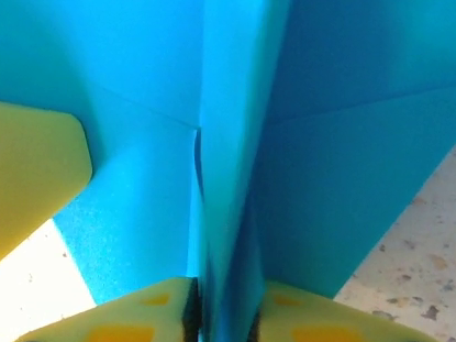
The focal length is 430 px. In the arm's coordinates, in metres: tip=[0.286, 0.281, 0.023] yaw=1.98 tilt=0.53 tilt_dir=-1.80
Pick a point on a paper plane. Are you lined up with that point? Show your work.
Paper plane: pixel (114, 2)
Spot straight below the gripper: (220, 298)
Gap right in the picture: about -0.021 m
Gap up in the picture: about 0.062 m
Picture right, in the arm's axes = (cos(yaw), sin(yaw)) = (cos(1.98), sin(1.98)) = (-0.398, 0.917)
Picture up, in the arm's axes = (-sin(yaw), cos(yaw)) = (-0.917, -0.398)
Move = gap right * picture right + gap up * picture up = -0.021 * (-0.398, 0.917) + 0.062 * (-0.917, -0.398) = (-0.048, -0.044) m
Target = tip + move = (0.286, 0.281) + (-0.048, -0.044) = (0.238, 0.237) m
Distance to move = sqrt((-0.048)^2 + (-0.044)^2) = 0.065 m
Lined up (within 0.02 m)? 0.065 >= 0.02, so no
